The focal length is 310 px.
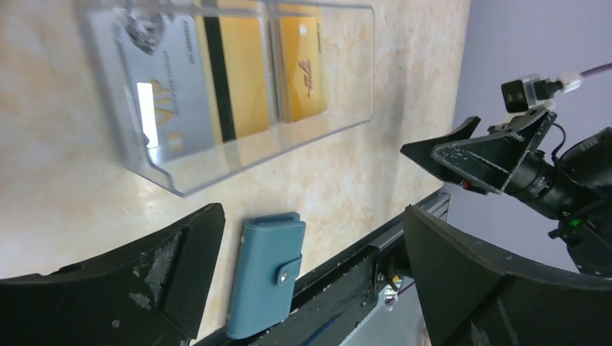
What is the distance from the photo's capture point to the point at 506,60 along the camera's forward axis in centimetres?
67.4

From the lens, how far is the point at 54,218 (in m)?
0.167

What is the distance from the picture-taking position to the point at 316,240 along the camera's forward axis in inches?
14.54

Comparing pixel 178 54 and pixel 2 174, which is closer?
pixel 2 174

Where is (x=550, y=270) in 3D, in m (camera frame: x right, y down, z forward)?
(0.058, 0.024, 0.074)

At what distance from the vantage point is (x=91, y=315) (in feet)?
0.203

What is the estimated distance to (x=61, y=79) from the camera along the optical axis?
0.157 metres

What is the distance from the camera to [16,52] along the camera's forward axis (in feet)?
0.469

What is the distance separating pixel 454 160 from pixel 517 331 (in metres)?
0.295

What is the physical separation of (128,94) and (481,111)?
0.748 metres

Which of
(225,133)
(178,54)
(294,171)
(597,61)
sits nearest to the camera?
(178,54)

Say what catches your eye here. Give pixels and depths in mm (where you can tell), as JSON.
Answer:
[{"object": "credit cards", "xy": [224, 78], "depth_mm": 230}, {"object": "clear tray", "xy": [216, 170]}]

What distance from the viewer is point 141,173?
198 mm

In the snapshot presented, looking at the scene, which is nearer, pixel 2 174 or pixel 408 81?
pixel 2 174

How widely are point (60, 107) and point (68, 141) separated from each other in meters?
0.018

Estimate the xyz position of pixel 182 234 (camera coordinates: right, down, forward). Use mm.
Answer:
(-43, 21, 104)

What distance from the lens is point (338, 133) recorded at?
0.361m

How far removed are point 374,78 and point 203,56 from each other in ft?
0.808
